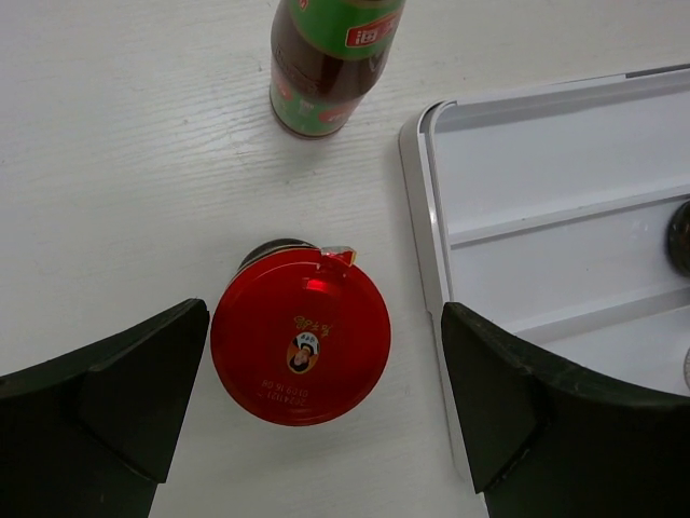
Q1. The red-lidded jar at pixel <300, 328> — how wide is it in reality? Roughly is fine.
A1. 6 cm

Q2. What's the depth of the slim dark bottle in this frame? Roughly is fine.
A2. 15 cm

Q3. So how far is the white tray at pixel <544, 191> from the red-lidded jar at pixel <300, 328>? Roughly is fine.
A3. 23 cm

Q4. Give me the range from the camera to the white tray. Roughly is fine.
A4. 30 cm

